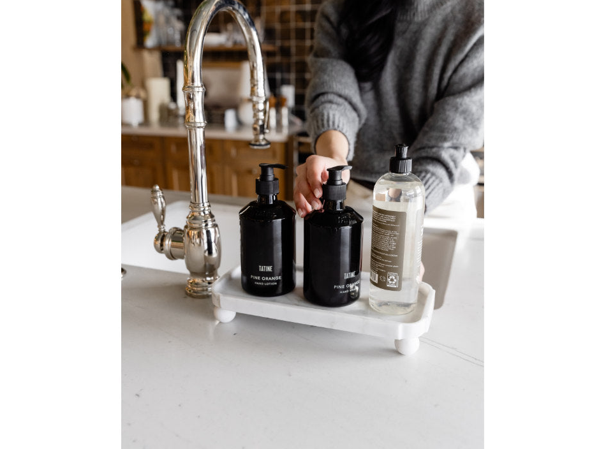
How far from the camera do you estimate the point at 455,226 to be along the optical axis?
44.4 inches

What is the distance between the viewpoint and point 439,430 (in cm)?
49

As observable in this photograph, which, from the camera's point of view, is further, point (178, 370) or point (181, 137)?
point (181, 137)

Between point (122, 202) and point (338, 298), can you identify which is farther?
point (122, 202)

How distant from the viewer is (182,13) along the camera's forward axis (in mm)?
3658

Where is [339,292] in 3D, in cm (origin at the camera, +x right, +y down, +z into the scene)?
(5, 8, 63)

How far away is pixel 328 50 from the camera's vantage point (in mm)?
1296

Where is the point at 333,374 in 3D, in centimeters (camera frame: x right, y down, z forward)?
(4, 17, 59)

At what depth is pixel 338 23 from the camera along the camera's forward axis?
1.29m

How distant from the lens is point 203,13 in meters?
0.67

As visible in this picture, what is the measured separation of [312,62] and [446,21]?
0.33 meters

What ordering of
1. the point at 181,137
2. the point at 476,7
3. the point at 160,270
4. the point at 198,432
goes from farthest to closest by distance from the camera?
the point at 181,137 → the point at 476,7 → the point at 160,270 → the point at 198,432

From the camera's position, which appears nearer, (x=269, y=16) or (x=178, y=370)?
(x=178, y=370)

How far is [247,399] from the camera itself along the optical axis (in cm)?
54

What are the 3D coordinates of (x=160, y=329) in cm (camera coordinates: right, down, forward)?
(-18, 14, 69)

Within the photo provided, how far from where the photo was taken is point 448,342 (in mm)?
658

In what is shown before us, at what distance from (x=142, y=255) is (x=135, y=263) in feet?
0.12

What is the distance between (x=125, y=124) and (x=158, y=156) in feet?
1.10

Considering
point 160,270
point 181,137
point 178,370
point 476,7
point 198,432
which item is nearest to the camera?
point 198,432

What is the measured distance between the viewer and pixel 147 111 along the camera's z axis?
11.6 feet

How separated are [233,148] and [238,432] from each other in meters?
2.66

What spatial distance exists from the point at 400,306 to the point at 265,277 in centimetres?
17

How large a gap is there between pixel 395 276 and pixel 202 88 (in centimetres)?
36
